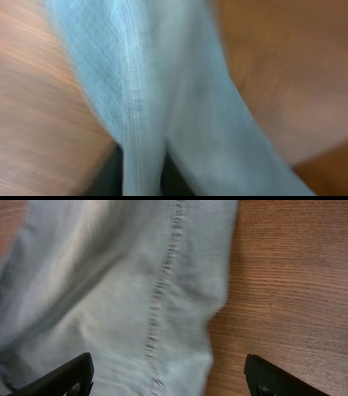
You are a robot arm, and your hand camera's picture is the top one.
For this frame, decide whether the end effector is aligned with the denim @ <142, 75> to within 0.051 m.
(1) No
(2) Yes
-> (2)
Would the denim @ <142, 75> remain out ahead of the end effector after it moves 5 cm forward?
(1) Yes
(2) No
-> (1)
